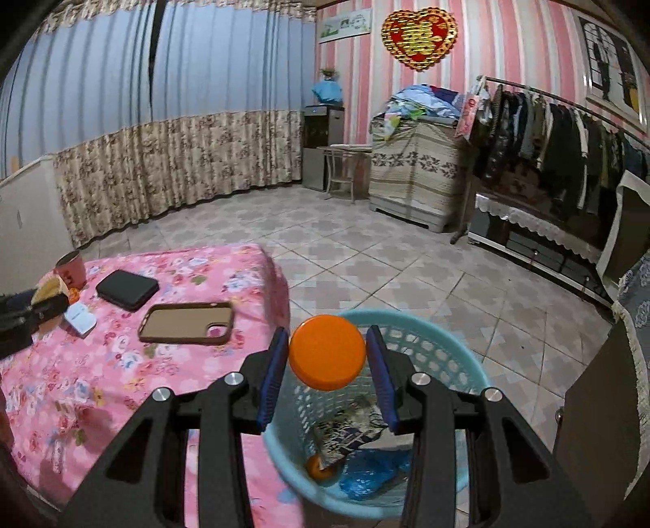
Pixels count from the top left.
the round orange cap at pixel x=327, y=352 depth (from camera) - 11 cm
the light blue basket at pixel x=447, y=349 depth (from camera) - 28 cm
pixel x=376, y=87 depth (from camera) - 211 cm
pixel x=526, y=340 depth (from camera) - 86 cm
the brown phone case at pixel x=189, y=322 depth (from camera) - 31 cm
